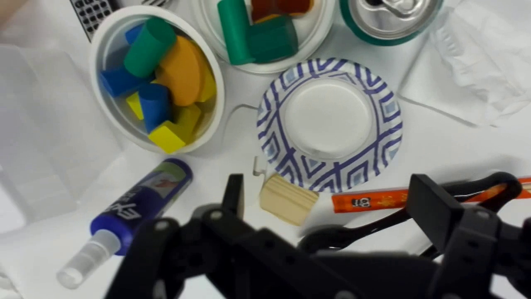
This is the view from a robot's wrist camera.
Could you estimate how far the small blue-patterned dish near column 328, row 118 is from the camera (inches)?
about 14 inches
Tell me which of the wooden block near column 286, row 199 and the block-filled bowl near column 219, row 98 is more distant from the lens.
the wooden block
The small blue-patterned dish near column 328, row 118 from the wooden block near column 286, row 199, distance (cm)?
about 12 centimetres
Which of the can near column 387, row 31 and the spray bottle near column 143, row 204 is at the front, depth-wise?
the can
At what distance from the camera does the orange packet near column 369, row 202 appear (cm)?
about 37 centimetres
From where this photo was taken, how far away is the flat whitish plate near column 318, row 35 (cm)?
about 30 centimetres
